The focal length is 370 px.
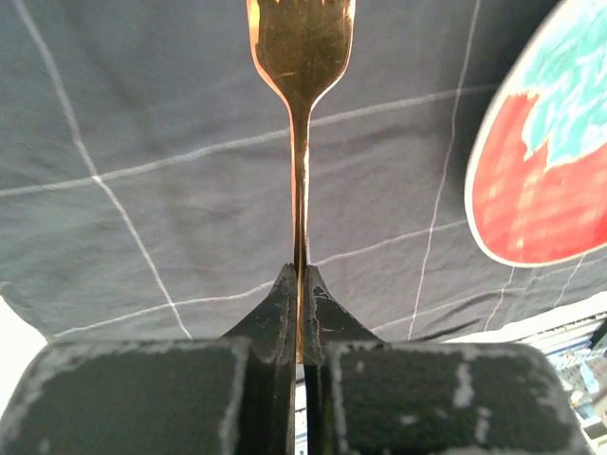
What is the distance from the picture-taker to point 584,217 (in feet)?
0.866

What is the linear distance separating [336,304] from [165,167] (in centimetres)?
10.1

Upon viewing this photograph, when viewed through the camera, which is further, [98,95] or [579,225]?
[579,225]

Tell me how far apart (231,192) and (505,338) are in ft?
1.205

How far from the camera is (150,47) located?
0.131m

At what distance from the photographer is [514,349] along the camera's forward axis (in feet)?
0.111

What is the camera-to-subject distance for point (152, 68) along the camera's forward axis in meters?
0.135

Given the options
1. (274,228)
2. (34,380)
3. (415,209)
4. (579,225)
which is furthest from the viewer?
(579,225)

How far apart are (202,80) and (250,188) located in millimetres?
54

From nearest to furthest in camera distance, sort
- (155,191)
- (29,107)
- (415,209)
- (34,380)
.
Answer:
(34,380)
(29,107)
(155,191)
(415,209)

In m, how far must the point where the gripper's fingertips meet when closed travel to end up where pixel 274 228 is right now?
0.058

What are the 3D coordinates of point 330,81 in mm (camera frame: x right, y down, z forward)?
(6, -36, 91)

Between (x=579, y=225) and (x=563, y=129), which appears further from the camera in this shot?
(x=579, y=225)

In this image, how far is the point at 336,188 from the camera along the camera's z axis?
201 millimetres

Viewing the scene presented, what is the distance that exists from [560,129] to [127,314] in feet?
0.885

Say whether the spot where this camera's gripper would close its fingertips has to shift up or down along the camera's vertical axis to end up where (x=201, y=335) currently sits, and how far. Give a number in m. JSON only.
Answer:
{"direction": "down", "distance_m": 0.052}

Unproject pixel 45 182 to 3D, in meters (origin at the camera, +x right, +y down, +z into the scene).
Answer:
(-0.105, -0.019, 0.148)

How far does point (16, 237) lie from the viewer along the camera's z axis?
0.525 feet

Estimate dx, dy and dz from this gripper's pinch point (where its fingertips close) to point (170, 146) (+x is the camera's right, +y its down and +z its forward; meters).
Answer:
(-0.054, -0.052, 0.003)

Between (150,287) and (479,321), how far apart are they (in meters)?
0.302

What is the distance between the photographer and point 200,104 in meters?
0.147

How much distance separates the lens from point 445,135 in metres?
0.200

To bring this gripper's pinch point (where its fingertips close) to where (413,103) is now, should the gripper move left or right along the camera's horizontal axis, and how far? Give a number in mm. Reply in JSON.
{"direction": "right", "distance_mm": 55}

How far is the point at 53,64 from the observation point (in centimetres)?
12.6

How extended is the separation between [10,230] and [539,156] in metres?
0.277

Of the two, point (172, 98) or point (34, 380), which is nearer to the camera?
point (34, 380)

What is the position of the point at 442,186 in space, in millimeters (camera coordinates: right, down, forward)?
(83, -26, 224)
